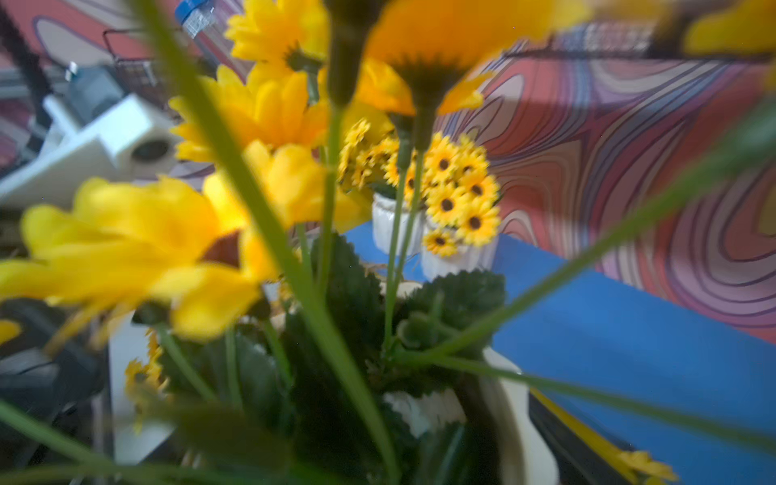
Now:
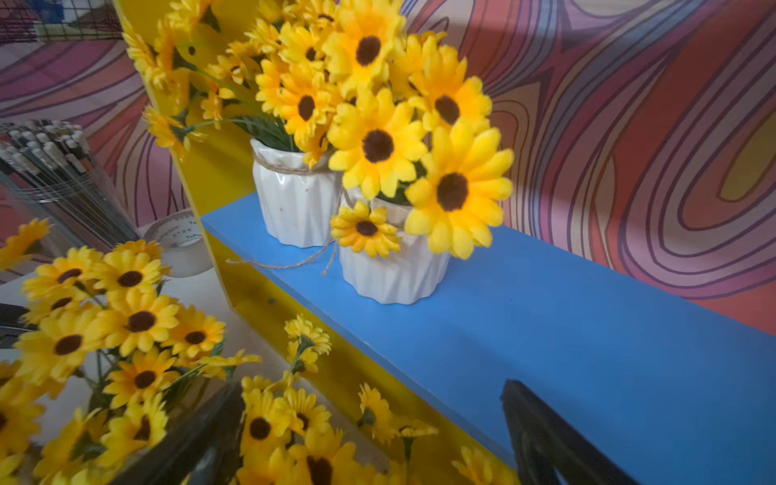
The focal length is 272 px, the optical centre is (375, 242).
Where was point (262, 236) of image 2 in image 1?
[373, 249]
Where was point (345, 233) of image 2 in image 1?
[429, 243]
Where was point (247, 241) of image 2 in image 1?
[365, 250]
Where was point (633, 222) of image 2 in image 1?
[678, 252]
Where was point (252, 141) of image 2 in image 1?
[375, 195]
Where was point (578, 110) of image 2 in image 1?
[614, 160]
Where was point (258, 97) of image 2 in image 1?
[385, 176]
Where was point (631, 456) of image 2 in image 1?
[593, 378]
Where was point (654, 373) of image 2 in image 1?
[631, 345]
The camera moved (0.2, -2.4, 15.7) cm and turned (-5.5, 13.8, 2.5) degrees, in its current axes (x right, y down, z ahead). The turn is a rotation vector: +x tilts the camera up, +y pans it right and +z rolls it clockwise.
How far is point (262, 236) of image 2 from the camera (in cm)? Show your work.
In image 1: (373, 249)
Lens distortion: small
With the camera's turn undone = (373, 249) rotated by (5.5, -13.8, -2.5) degrees = (306, 224)
Shift in x = 306 - 262 = 44 px
Pixels from centre = 306 - 375 = -69 px
Depth = (focal length × move right - pixels from centre × move ahead) / shift = (272 × 0.2 - (-69) × 15.7) / 44 = (54.4 - (-1083.3)) / 44 = 1137.7 / 44 = 25.9 cm
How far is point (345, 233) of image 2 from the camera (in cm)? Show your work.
In image 1: (429, 243)
Lens distortion: small
With the camera's turn undone = (429, 243) rotated by (5.5, -13.8, -2.5) degrees = (362, 216)
Shift in x = 362 - 345 = 17 px
Pixels from centre = 362 - 375 = -13 px
Depth = (focal length × move right - pixels from centre × move ahead) / shift = (272 × 0.2 - (-13) × 15.7) / 17 = (54.4 - (-204.1)) / 17 = 258.5 / 17 = 15.2 cm
